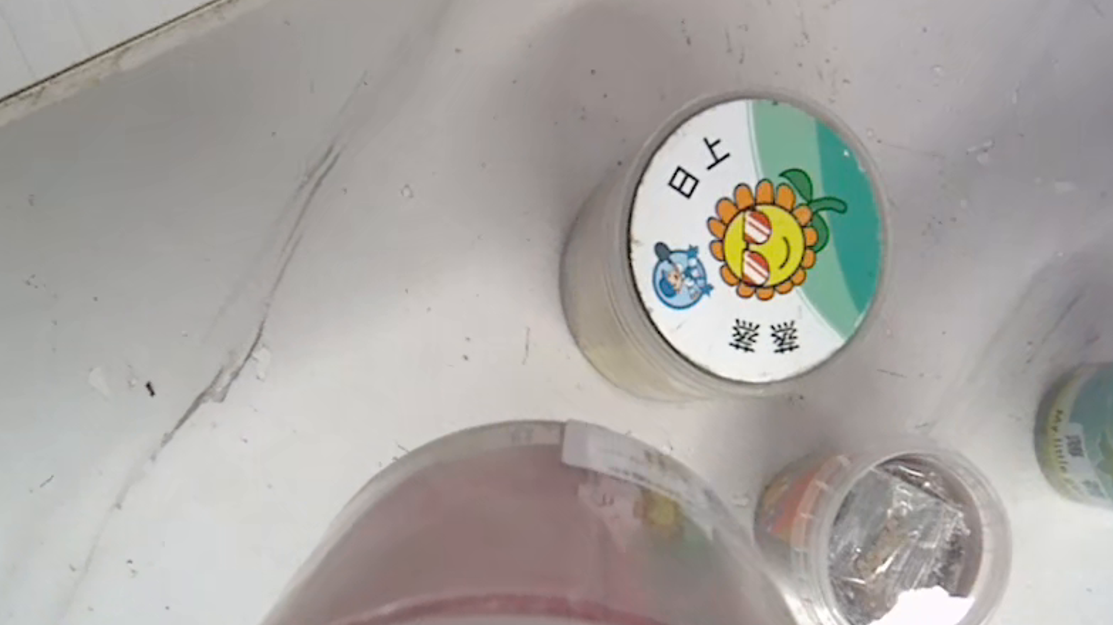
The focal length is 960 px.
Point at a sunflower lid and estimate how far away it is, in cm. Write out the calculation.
Position in the image: (756, 215)
Edge pixels: (630, 240), (884, 240)
Size in the image = 884 - 630 = 254 px
Real size ~ 7.6 cm
Depth = focal length * real size / size in the image = 960 * 7.6 / 254 = 28.7 cm
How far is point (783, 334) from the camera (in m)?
0.275
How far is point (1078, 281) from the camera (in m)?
0.382
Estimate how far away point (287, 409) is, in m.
0.342
